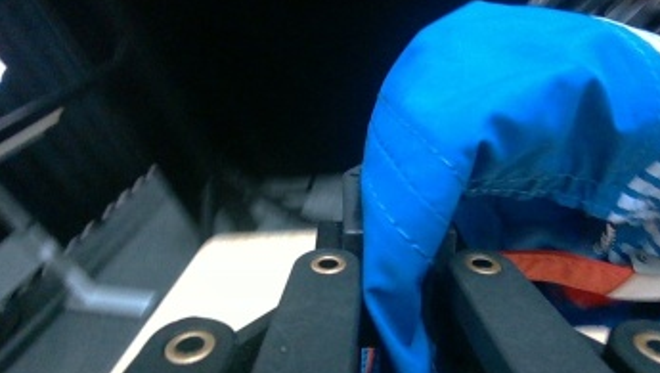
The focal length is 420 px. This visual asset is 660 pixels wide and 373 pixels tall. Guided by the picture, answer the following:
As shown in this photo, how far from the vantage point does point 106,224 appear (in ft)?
7.632

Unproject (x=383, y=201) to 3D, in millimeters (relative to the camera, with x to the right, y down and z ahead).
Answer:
(10, 3, 74)

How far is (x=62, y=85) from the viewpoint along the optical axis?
1.286 m

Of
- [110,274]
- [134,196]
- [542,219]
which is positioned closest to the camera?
[542,219]

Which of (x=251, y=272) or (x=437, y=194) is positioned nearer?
(x=437, y=194)

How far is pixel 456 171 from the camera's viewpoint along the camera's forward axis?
0.068m

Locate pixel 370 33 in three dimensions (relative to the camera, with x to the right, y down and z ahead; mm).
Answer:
(118, -445, 1202)

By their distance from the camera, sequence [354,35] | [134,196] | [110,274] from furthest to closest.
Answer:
[134,196]
[110,274]
[354,35]

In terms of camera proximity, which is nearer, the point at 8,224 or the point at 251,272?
the point at 251,272

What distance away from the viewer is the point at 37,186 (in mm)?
1993

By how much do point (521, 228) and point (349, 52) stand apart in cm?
123.2

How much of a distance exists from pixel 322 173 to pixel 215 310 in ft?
4.084

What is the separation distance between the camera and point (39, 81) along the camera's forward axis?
4.258 feet

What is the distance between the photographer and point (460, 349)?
0.072m

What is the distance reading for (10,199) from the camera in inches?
57.33

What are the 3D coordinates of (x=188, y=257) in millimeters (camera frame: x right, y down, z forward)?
(-595, 298, 1767)

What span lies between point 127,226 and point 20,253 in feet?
2.158

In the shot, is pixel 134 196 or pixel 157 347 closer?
pixel 157 347

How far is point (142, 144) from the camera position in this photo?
1430mm

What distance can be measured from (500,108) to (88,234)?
102.44 inches

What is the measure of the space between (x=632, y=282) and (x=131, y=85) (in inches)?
58.31

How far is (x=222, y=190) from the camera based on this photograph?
161.6cm

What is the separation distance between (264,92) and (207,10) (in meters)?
0.310
